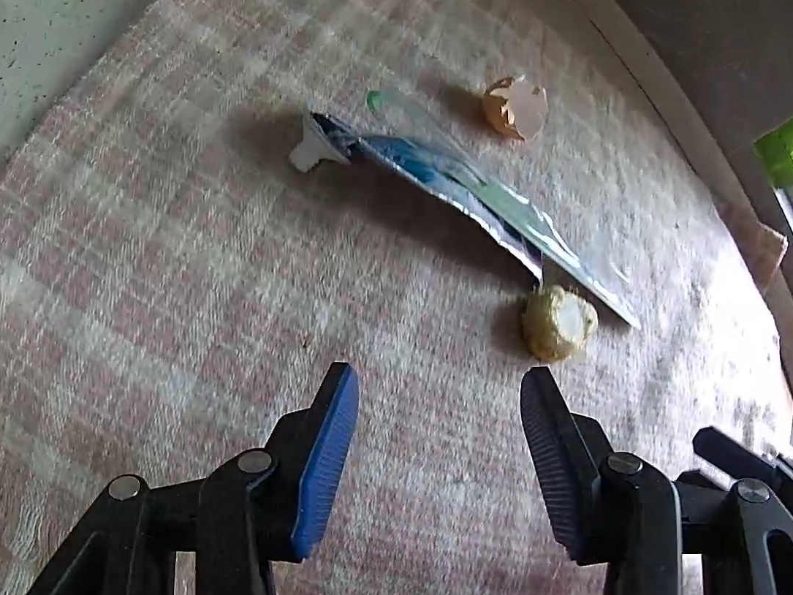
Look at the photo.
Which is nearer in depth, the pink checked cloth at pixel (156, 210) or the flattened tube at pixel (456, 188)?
The pink checked cloth.
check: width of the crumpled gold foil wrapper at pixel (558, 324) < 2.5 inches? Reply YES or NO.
YES.
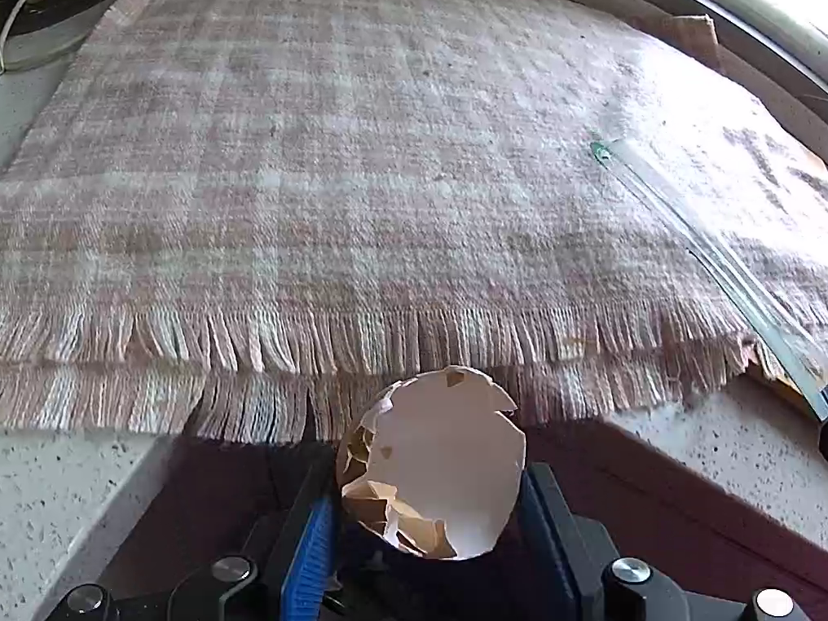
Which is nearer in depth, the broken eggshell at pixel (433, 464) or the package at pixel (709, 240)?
The broken eggshell.
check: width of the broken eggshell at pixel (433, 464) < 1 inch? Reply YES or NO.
NO.
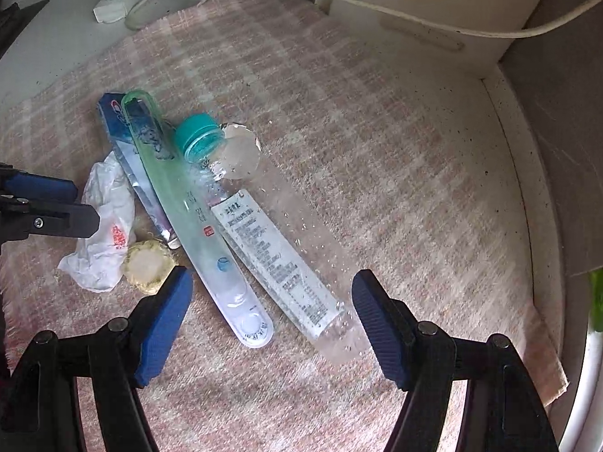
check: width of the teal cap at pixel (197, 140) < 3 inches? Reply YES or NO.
YES.
